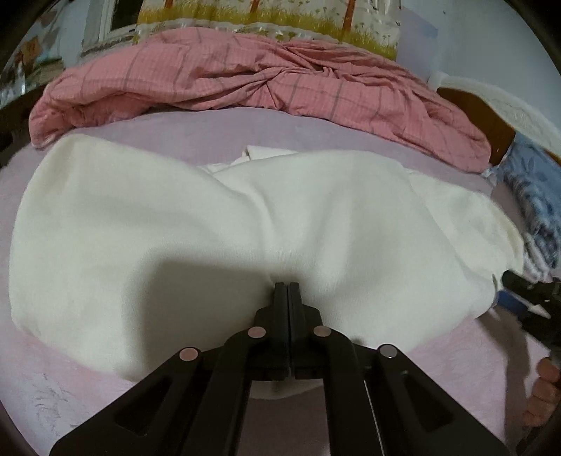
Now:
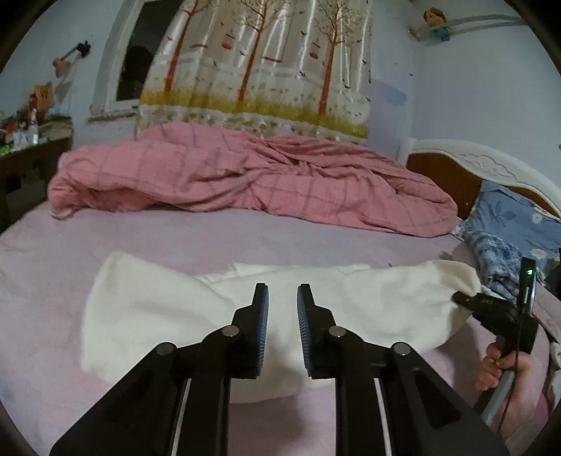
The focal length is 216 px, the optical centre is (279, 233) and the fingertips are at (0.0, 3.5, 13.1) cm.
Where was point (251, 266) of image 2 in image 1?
[270, 150]
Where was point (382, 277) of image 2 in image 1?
[446, 191]
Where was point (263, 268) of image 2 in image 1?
[287, 151]
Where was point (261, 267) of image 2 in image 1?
[284, 151]
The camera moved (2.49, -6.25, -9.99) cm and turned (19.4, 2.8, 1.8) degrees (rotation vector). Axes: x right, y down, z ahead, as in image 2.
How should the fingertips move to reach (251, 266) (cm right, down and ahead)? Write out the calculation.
Same point in image 1: (270, 150)
Lens distortion: too large to triangulate
Estimated depth ≈ 31.9 cm
Right of the camera = (x − centre x) × depth ÷ focal length = (251 − 279) × 31.9 ÷ 216 = -4.1 cm
Down from the camera = (y − centre y) × depth ÷ focal length = (266 − 233) × 31.9 ÷ 216 = 4.9 cm
Offset = (right, down, depth) − fingertips = (-4.1, 4.9, 31.9) − (0.0, 3.5, 13.1) = (-4.1, 1.4, 18.8) cm
Between the fingers? no
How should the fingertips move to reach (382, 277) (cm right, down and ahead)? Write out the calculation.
Same point in image 1: (446, 191)
Lens distortion: too large to triangulate
Estimated depth ≈ 31.6 cm
Right of the camera ≈ 16.6 cm
Down from the camera ≈ 7.1 cm
Offset = (right, down, depth) − fingertips = (16.6, 7.1, 31.6) − (0.0, 3.5, 13.1) = (16.6, 3.6, 18.5) cm
Between the fingers? no
